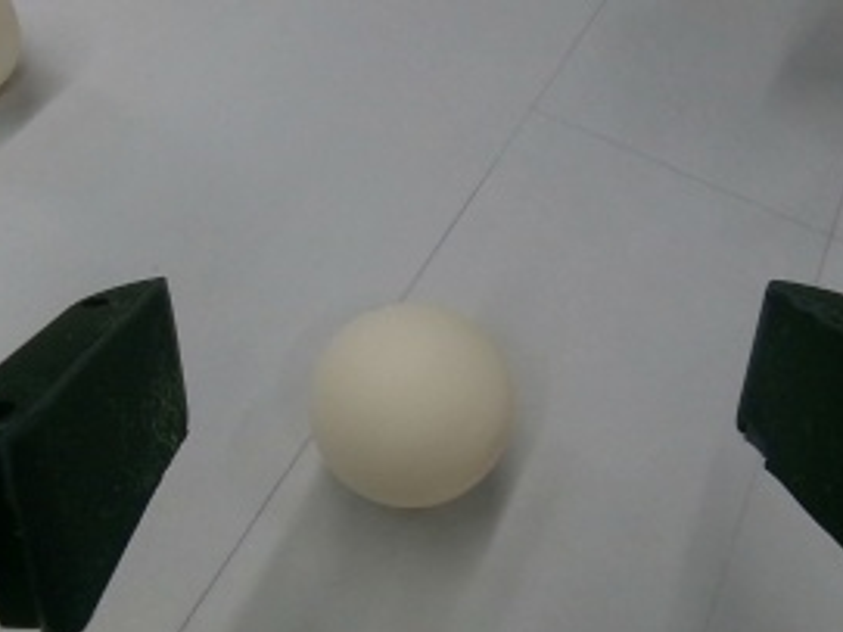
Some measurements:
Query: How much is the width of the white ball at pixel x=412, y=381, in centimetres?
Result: I'd say 4 cm.
